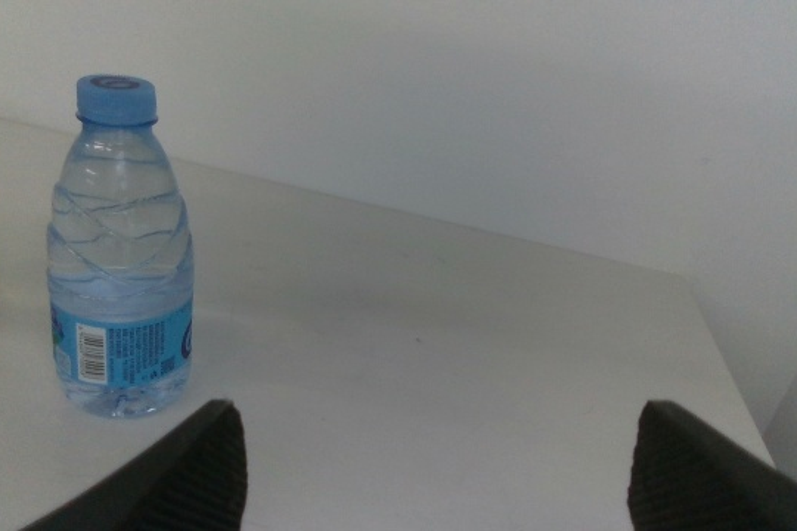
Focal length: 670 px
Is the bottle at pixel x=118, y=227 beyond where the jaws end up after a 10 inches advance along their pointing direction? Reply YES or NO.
NO

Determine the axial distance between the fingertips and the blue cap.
approximately 7 inches

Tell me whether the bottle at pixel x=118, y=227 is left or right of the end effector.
left

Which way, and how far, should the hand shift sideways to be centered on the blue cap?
left by 5 inches

